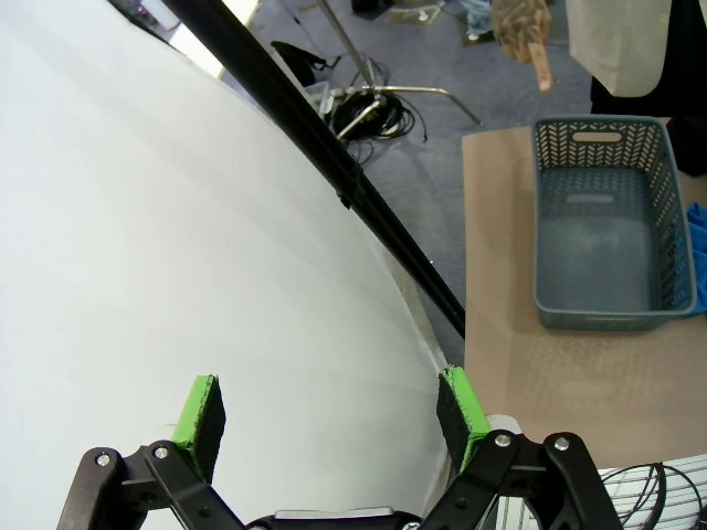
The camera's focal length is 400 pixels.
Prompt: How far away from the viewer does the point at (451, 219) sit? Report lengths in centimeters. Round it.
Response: 166 cm.

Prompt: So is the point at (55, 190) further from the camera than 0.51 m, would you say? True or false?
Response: False.

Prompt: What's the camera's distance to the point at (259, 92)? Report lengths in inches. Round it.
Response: 13 in.

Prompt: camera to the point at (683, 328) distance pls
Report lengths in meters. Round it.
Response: 0.45 m.

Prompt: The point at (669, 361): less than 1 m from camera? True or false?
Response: True.

